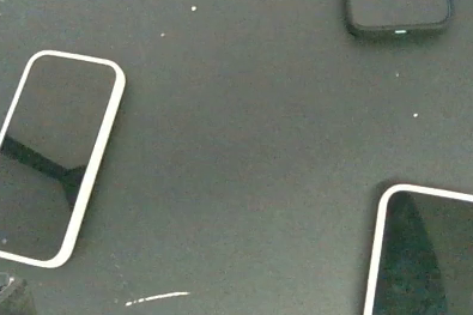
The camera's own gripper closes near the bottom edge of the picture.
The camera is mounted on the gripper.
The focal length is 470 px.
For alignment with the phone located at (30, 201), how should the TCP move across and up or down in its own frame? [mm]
156 to the left; 103 down
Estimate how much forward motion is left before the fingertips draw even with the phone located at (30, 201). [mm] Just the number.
204
